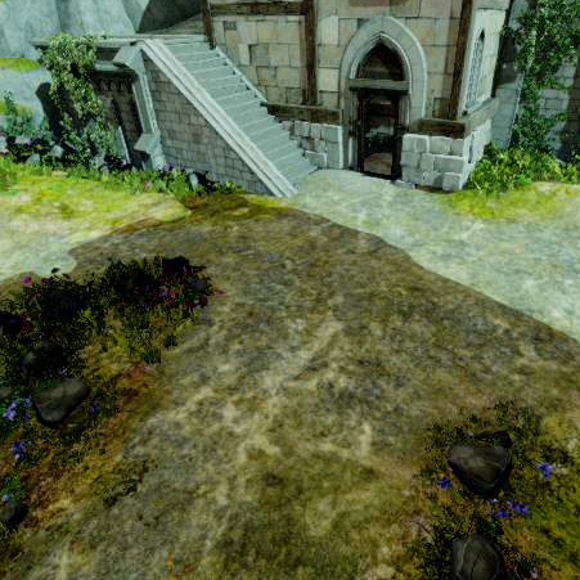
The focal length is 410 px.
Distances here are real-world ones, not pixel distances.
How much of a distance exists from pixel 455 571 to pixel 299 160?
37.1 feet

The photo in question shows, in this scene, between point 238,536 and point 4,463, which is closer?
point 238,536

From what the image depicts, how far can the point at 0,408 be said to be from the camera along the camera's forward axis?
225 inches

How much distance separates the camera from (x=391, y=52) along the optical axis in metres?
10.1

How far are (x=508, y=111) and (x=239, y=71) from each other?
8.83 meters

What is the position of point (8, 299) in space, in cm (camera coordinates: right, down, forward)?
(-511, 12, 812)

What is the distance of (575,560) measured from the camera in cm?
366

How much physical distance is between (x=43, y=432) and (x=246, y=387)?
2.43 metres

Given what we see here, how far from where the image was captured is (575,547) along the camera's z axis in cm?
375

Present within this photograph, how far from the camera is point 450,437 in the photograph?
16.2 feet

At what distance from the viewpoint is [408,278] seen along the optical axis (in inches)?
301

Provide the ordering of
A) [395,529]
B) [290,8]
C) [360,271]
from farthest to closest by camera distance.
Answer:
1. [290,8]
2. [360,271]
3. [395,529]

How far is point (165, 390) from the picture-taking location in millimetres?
5873

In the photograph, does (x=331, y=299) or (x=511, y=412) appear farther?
(x=331, y=299)

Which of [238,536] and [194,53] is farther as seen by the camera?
[194,53]

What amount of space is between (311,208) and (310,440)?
681cm

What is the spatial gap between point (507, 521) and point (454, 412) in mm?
1430

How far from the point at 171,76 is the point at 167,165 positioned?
2.46 meters

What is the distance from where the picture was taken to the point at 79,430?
17.6ft

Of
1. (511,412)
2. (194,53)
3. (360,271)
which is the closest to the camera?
(511,412)

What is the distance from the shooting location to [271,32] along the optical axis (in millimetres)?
11866

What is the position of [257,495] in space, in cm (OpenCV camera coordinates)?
(-31, 214, 453)

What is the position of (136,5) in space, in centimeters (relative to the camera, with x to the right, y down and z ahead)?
(-583, -1099, 1581)
